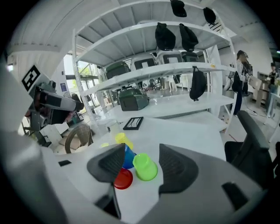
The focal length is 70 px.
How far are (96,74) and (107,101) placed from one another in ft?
8.29

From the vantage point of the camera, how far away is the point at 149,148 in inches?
10.15

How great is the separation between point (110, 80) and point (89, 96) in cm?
439.9

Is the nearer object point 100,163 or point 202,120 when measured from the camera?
point 100,163

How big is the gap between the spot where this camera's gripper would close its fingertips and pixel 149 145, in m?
0.20

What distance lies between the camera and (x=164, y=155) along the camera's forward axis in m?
0.08

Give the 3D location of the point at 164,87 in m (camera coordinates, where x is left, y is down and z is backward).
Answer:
(-1.557, -1.630, -4.309)

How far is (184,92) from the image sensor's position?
2.94 meters

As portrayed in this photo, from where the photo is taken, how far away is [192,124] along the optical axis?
1.019 ft

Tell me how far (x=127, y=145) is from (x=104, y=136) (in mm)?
294

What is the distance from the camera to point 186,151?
59 millimetres

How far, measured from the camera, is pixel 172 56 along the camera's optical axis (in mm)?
564

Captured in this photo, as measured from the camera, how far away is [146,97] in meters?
0.77

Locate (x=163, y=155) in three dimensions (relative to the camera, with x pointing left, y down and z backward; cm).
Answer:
(-3.0, 6.1, -7.8)

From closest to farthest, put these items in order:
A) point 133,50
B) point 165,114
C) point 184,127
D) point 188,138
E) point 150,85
point 188,138 → point 184,127 → point 165,114 → point 133,50 → point 150,85

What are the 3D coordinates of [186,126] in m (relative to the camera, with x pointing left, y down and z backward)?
(-0.241, 0.084, -0.311)

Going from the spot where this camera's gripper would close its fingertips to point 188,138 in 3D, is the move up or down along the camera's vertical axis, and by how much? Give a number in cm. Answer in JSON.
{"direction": "down", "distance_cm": 6.8}

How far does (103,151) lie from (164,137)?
29.0 cm

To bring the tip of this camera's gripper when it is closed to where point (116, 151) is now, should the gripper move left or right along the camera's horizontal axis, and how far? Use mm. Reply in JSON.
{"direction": "left", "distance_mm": 25}

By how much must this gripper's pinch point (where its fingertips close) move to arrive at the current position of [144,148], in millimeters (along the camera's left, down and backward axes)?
(-19, 111, -156)

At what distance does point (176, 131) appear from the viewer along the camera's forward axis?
1.006ft

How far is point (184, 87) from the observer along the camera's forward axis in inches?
125.34

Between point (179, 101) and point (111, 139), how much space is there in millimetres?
799

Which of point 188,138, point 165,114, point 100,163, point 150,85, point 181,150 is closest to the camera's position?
point 100,163

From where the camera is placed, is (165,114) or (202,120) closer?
(165,114)

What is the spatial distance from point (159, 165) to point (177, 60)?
0.92 meters

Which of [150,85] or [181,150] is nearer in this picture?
[181,150]
